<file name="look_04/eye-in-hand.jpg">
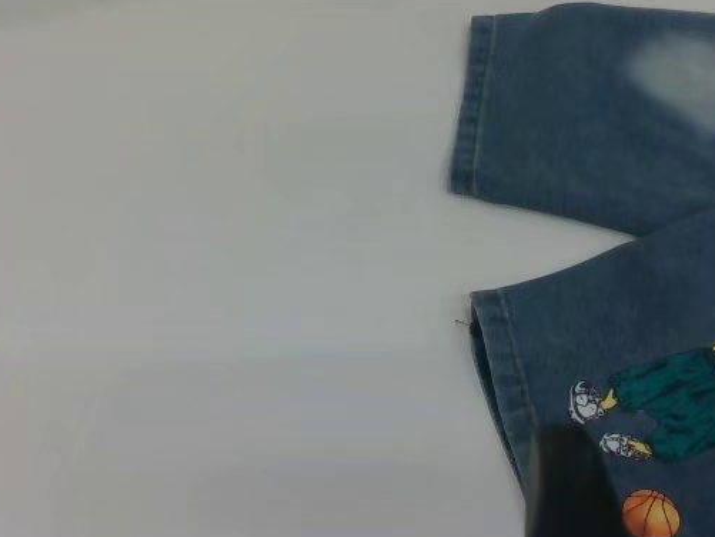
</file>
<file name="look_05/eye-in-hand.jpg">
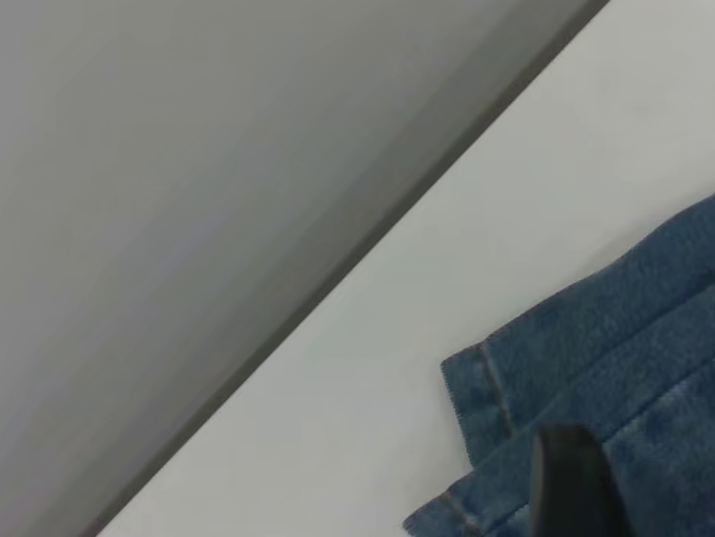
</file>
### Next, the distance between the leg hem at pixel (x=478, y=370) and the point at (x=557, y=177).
74 millimetres

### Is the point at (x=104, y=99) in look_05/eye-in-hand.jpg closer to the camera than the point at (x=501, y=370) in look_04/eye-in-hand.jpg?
yes

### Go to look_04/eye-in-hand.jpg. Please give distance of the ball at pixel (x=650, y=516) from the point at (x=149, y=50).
477 millimetres

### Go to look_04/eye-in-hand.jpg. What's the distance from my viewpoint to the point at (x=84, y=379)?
504 millimetres

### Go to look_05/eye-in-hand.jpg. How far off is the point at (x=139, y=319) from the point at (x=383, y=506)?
148 millimetres

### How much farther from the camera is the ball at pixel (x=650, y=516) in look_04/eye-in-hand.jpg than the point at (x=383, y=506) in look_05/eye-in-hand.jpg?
129 millimetres

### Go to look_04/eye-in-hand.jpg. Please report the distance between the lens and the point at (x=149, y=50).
667 millimetres

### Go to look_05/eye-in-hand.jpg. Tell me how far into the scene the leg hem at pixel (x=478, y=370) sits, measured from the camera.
296 millimetres

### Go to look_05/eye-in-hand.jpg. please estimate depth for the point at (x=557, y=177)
307 millimetres

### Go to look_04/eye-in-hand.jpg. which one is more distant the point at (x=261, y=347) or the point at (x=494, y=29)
the point at (x=494, y=29)

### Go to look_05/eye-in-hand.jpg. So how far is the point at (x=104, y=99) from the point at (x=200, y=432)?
133 millimetres

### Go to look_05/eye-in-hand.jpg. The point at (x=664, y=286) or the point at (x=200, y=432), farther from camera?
the point at (x=200, y=432)

